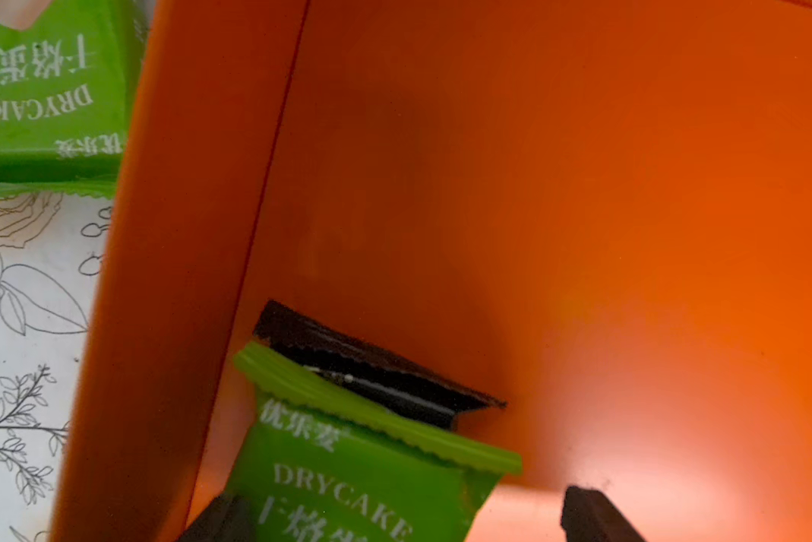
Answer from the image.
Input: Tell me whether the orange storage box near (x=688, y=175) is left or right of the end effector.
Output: right
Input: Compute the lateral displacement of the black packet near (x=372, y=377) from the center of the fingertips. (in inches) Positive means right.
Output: -0.2
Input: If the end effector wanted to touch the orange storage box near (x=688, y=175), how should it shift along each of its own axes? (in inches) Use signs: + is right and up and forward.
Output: 2.6, 1.8, 1.7
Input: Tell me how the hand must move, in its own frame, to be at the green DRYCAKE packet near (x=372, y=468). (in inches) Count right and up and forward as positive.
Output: -0.2, 0.5, 0.0
